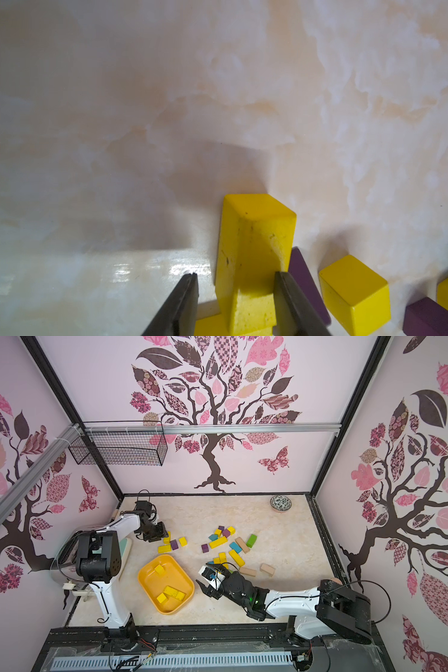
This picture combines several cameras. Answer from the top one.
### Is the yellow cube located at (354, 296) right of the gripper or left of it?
right

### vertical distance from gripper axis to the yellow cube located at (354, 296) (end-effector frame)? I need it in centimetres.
down 3.1 centimetres

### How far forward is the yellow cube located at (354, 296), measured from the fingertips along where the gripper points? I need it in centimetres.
1.5 centimetres

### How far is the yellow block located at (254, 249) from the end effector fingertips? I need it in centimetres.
2.1 centimetres

